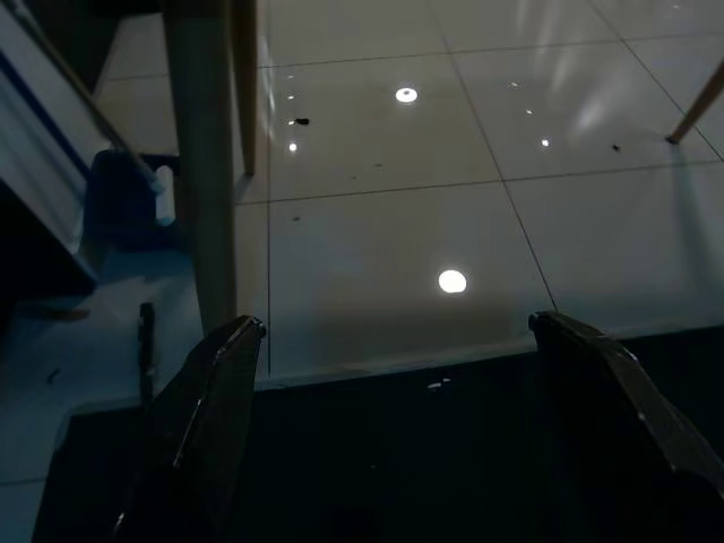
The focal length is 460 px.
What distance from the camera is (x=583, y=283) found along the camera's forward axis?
97.1 centimetres

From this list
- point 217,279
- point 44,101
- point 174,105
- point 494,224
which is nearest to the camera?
point 174,105

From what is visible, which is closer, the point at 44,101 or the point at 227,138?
the point at 227,138

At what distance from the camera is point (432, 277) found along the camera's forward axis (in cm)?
98.3

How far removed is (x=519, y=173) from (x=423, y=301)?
0.448m

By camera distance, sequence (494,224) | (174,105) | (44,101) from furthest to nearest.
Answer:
(494,224) → (44,101) → (174,105)

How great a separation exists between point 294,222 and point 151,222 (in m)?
0.304

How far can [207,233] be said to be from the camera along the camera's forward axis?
1.564 ft

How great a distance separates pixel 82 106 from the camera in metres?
0.993

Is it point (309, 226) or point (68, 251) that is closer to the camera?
point (68, 251)

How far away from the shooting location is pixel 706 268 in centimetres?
98.9

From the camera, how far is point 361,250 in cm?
102.5

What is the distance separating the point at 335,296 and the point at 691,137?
1.037 metres

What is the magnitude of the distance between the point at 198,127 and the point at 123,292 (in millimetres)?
694

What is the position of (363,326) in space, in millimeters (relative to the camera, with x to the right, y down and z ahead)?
(-5, 115, 922)

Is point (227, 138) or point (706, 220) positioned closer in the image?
point (227, 138)

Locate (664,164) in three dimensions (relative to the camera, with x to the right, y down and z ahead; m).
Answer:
(0.750, -0.260, 1.168)

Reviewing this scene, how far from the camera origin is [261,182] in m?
1.143

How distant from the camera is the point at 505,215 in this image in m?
1.077

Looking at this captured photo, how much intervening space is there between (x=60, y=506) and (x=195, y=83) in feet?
2.427

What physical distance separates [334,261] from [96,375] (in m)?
0.504

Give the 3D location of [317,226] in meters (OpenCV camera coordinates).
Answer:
(-0.112, -0.095, 1.065)

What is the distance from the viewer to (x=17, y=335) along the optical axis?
2.971 feet
